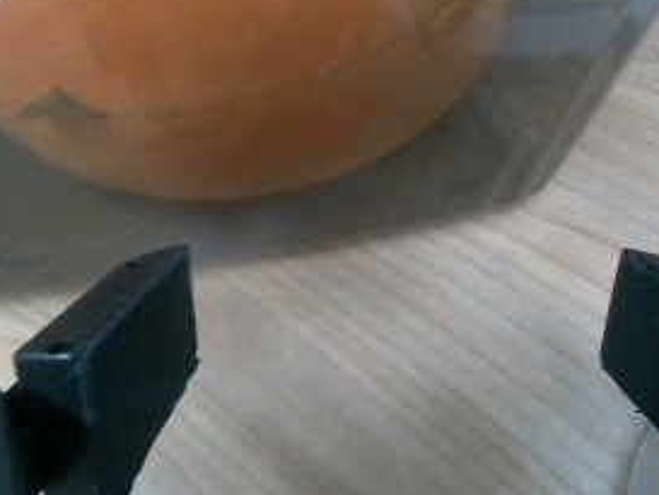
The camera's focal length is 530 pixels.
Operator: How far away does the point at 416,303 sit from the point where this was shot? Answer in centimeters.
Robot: Roughly 13.9cm
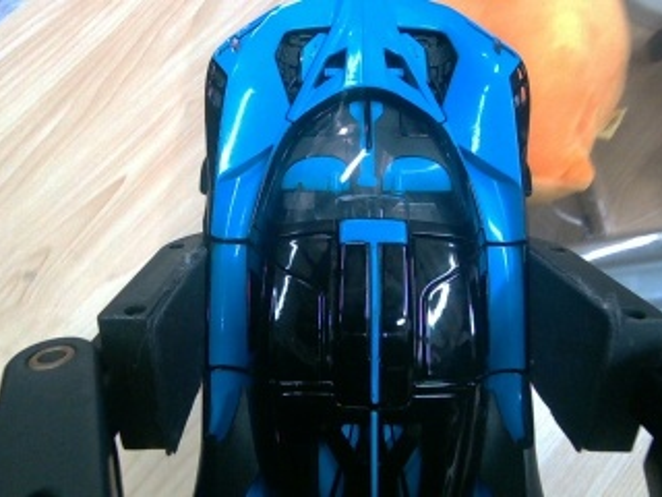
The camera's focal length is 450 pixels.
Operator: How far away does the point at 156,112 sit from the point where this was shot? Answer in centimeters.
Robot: Roughly 33.6cm
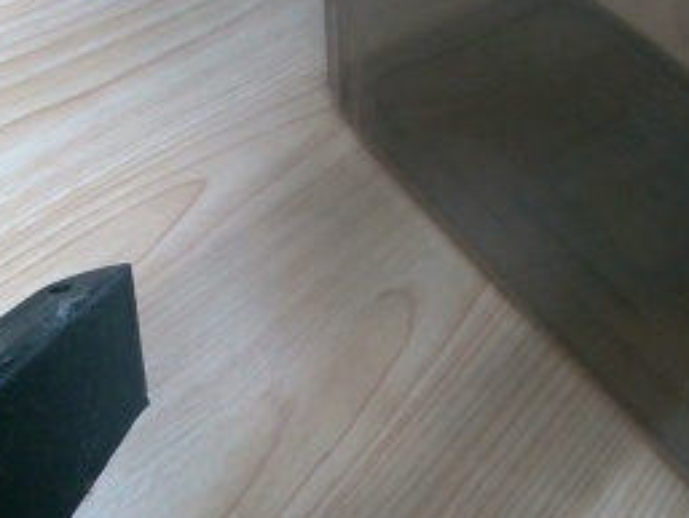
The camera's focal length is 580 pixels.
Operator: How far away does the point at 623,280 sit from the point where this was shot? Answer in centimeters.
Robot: Roughly 10.8cm
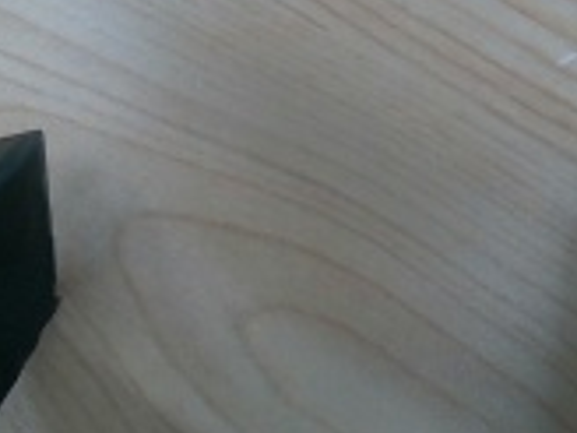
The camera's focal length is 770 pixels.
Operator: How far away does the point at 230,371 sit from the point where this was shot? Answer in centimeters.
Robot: Roughly 9.9cm
